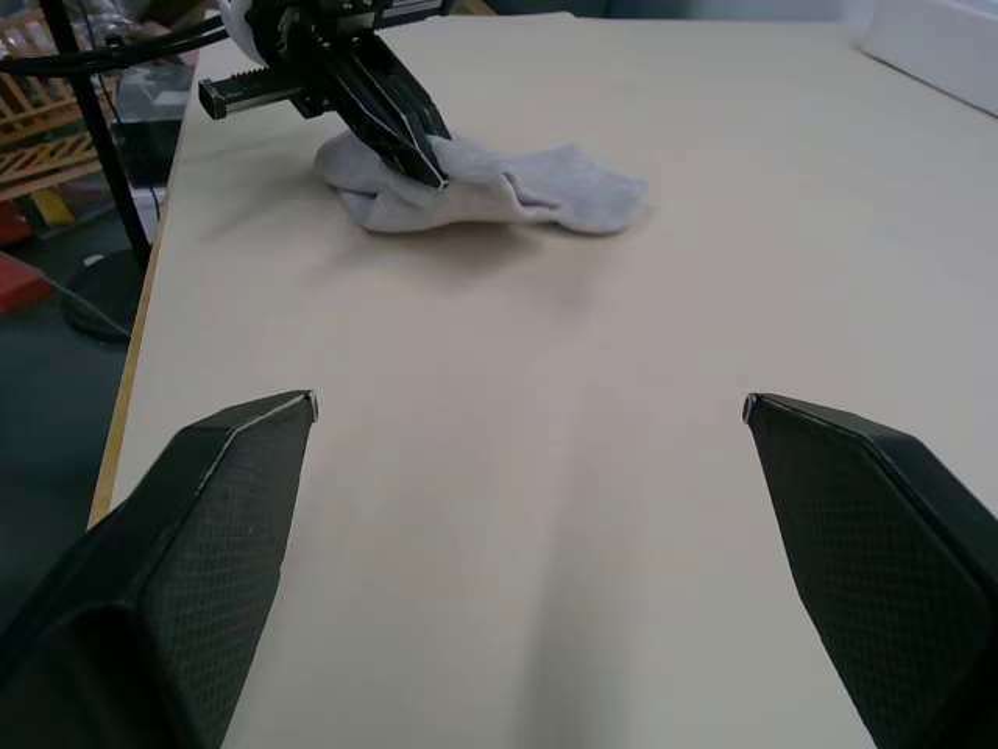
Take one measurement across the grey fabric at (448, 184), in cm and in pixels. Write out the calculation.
True size ≈ 17.4 cm
Endpoints: (327, 181), (645, 190)
Size in the image = √((645 - 327)² + (190 - 181)²) = 318 px
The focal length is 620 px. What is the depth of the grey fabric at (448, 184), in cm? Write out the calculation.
Depth = focal length · true size / size in the image = 620 · 17.4 / 318 = 33.9 cm
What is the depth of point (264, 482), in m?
0.079
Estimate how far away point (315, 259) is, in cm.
28.3
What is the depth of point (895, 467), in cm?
6.7
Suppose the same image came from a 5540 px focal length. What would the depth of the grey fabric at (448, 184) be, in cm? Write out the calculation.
Depth = focal length · true size / size in the image = 5540 · 17.4 / 318 = 303.1 cm
